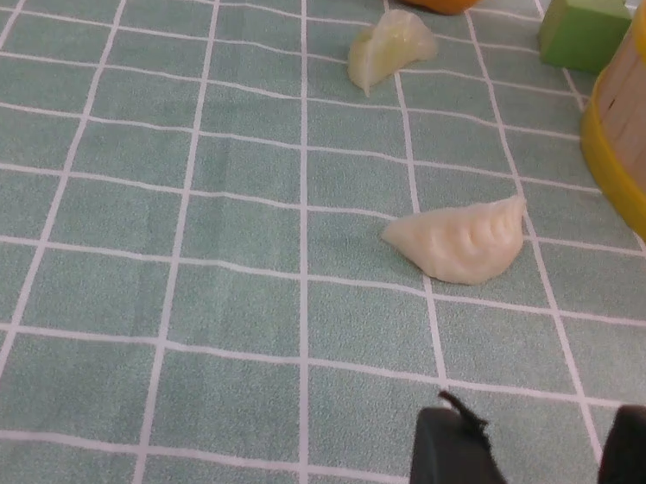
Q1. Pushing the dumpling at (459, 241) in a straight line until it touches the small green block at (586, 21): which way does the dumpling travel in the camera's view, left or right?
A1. right

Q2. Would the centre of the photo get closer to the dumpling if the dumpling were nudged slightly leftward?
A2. yes

